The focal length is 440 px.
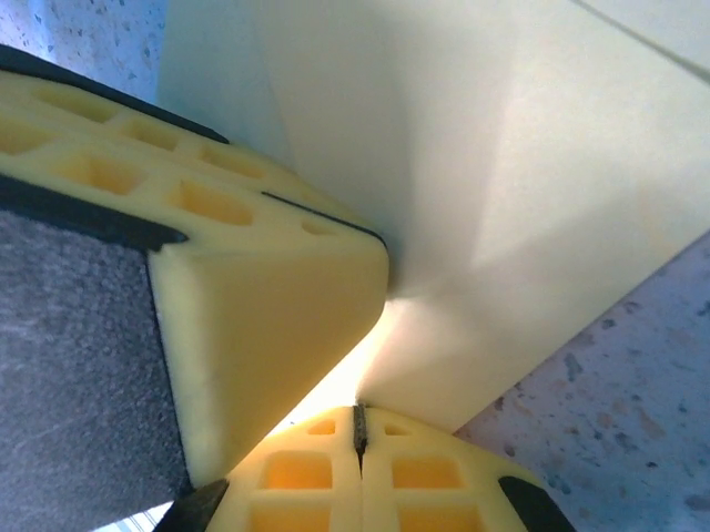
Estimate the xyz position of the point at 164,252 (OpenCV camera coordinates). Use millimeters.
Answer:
(-18, -2, 40)

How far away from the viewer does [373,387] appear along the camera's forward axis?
88 millimetres

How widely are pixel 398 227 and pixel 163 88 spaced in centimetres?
6.5

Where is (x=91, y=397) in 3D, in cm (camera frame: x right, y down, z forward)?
(-2.8, 1.3, 4.5)

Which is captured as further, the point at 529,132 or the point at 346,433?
the point at 346,433

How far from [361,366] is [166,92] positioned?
0.242 feet

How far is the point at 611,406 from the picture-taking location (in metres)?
0.061

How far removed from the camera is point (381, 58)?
0.063m

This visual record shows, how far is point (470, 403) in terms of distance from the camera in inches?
2.96

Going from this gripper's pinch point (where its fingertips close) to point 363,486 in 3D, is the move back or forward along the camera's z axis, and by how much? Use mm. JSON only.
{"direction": "back", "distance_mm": 32}

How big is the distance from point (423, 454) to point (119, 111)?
0.074 meters

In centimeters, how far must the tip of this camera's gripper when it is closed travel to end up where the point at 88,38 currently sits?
11.6

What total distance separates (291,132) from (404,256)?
31 millimetres

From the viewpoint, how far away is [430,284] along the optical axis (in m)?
0.072

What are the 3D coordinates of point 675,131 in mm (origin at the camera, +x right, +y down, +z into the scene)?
(34, -15, 46)

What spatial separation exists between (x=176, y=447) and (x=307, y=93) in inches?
2.25

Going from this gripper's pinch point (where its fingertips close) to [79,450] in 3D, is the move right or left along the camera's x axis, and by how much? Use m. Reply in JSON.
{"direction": "left", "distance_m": 0.032}

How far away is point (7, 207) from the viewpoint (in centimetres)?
3.5

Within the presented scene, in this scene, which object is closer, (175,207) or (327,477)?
(175,207)

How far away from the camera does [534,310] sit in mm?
63

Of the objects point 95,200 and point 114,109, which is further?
point 114,109

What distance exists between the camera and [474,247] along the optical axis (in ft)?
0.213

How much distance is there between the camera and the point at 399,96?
0.210ft

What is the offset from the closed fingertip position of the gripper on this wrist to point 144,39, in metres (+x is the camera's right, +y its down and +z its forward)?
(-0.048, -0.085, 0.001)

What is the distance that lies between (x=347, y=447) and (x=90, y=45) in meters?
0.114
